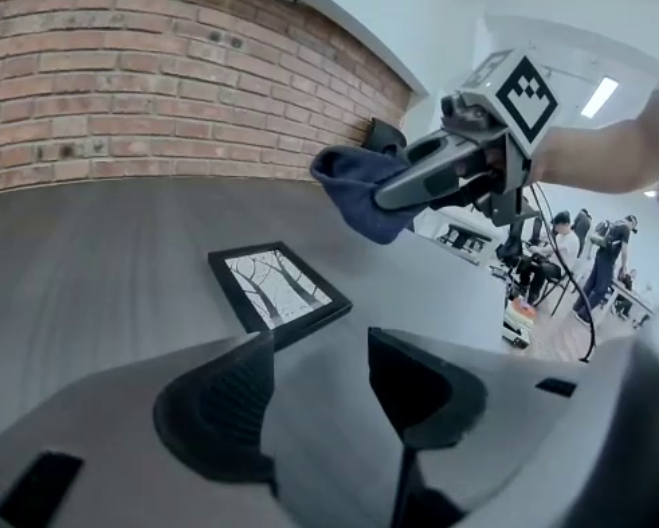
<question>what is distance of the cloth seen at [359, 190] to the camera</question>
<answer>0.178m.</answer>
<question>Between the point at [226, 259] and the point at [140, 321], what's closest to the camera?</question>
<answer>The point at [140, 321].</answer>
<question>How much distance separates the camera from the point at [171, 246]?</question>
<answer>0.234m.</answer>
<question>What's the range from the camera to the point at [312, 337]?</question>
<answer>0.189m.</answer>
<question>How far into the scene is the point at [291, 219], counting from the camera?</question>
<answer>0.422m.</answer>
<question>Distance, the cloth seen at [359, 190] to the point at [171, 246]?</question>
<answer>0.256m.</answer>
<question>Find the distance between the point at [140, 321] and the point at [312, 337].</question>
<answer>0.158m.</answer>
